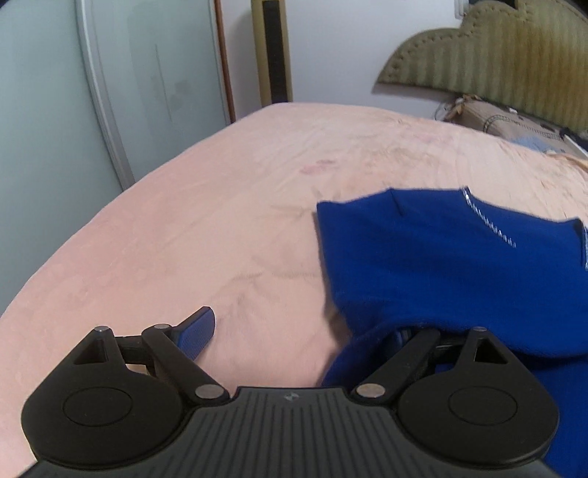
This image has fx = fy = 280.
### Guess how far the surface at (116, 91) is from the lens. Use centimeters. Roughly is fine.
around 60 cm

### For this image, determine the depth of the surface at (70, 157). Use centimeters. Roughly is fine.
around 53 cm

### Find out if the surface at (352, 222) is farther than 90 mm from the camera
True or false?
true

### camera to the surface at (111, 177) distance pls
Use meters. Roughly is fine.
around 0.68 m

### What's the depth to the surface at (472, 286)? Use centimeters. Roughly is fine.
around 16 cm

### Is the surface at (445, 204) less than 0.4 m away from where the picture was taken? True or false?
true

